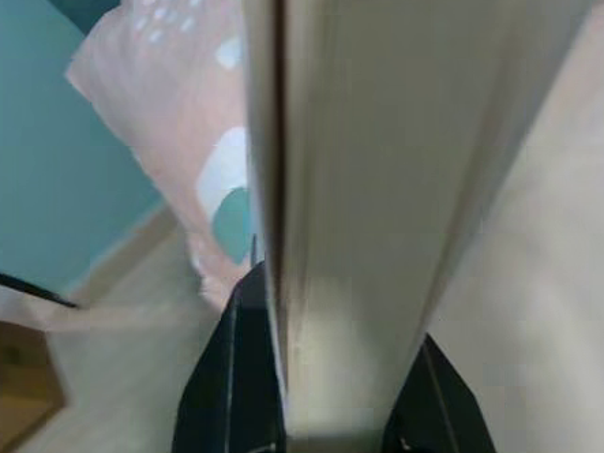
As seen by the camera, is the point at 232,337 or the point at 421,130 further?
the point at 232,337

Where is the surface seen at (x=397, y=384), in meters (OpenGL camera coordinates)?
(0.011, -0.018, -0.066)

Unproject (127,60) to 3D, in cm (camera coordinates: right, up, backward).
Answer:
(-15.0, 14.2, -46.6)

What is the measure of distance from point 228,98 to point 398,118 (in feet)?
1.107

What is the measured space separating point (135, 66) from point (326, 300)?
0.444m

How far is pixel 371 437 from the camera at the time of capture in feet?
0.227

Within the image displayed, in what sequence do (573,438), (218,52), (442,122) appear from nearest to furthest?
1. (442,122)
2. (573,438)
3. (218,52)

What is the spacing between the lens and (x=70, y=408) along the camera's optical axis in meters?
0.957

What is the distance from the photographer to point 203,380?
2.77 inches

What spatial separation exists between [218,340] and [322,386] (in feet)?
0.060

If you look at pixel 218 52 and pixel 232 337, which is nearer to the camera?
pixel 232 337

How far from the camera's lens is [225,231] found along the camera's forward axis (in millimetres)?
374

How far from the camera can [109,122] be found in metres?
0.520

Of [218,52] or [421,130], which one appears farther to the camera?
[218,52]

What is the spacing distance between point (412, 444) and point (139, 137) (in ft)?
1.390

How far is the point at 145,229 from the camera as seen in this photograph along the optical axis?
99.9cm

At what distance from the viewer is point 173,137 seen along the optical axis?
0.403 m

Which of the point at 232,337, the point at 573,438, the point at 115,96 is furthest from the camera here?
the point at 115,96

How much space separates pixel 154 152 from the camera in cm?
42.8

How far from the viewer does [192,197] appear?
0.394m

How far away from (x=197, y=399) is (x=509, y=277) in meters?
0.305

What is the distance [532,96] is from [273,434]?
4.4cm

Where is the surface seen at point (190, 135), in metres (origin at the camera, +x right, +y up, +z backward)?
(-0.080, 0.065, -0.392)
